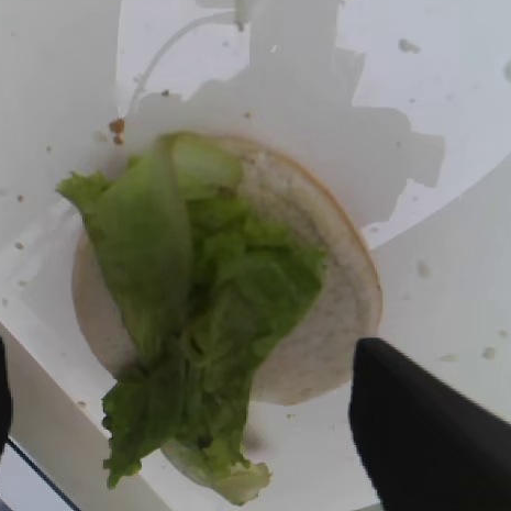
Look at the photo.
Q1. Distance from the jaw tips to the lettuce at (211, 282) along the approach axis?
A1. 17 mm forward.

